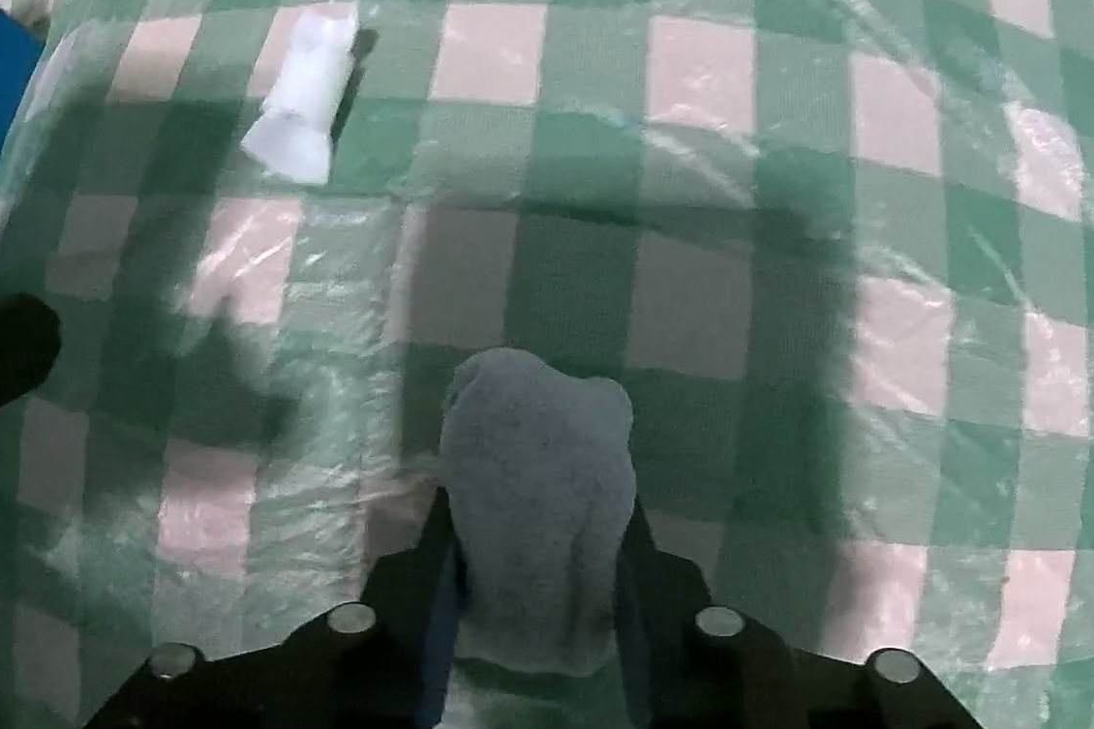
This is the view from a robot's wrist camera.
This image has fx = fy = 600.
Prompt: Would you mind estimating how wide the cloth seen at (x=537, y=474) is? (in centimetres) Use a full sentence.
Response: Edge to edge, the cloth seen at (x=537, y=474) spans 3.3 cm.

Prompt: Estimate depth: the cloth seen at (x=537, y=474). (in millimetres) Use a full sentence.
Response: The range from the camera to the cloth seen at (x=537, y=474) is 105 mm.

